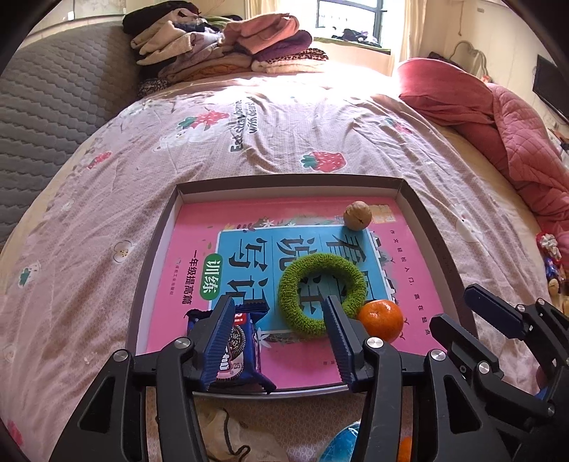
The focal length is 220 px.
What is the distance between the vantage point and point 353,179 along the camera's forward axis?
0.258 meters

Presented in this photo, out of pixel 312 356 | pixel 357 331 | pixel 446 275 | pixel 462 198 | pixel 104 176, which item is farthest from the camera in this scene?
pixel 104 176

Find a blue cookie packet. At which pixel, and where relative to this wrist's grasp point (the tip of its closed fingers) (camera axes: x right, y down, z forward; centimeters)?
[237,347], offset (-3.1, 3.7, 0.9)

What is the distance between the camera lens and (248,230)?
0.779ft

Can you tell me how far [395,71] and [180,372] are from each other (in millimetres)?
954

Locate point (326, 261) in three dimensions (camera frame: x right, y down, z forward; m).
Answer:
(0.040, 0.015, 0.188)

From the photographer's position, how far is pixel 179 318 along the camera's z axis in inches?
6.88

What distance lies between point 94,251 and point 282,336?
10.13 inches

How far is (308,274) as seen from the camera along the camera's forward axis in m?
0.186

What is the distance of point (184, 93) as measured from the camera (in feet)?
1.839

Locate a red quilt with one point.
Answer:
(498,117)

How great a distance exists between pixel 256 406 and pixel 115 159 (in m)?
0.489

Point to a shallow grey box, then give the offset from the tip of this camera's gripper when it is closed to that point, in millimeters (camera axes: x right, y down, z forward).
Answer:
(443, 245), offset (173, -33, 58)

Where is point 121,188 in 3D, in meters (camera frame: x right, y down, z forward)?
(-0.261, -0.090, 0.282)

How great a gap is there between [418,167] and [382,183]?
14.0cm

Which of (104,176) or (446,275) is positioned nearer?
(446,275)

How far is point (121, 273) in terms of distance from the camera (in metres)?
0.197

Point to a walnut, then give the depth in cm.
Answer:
(357, 215), 22.1 cm

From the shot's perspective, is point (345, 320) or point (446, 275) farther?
point (446, 275)

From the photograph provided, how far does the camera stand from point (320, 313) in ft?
0.589

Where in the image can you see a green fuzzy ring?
(322, 293)

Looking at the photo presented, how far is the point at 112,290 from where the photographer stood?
0.184m
